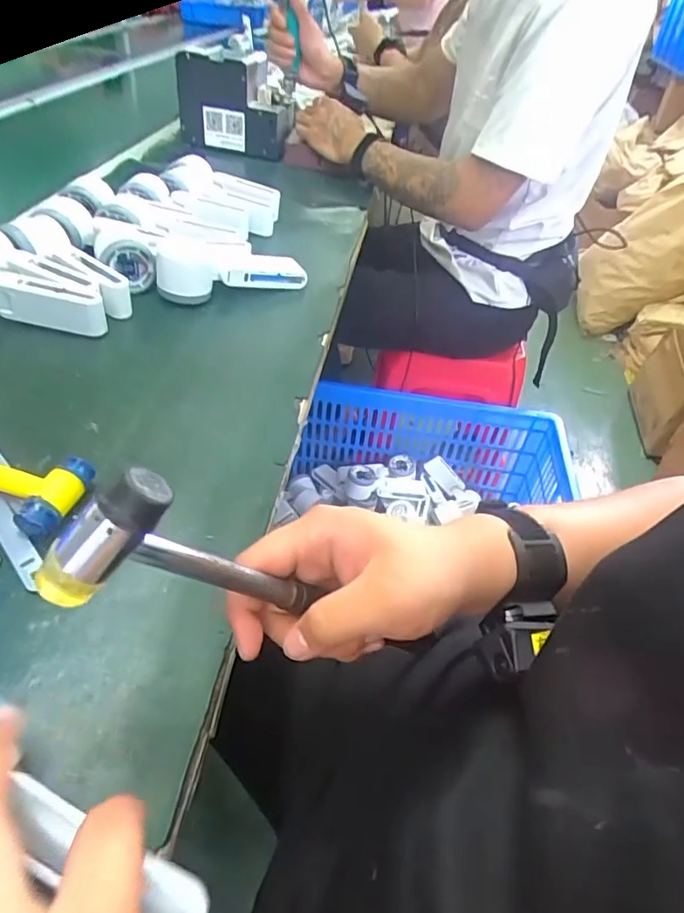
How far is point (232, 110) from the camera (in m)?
0.905
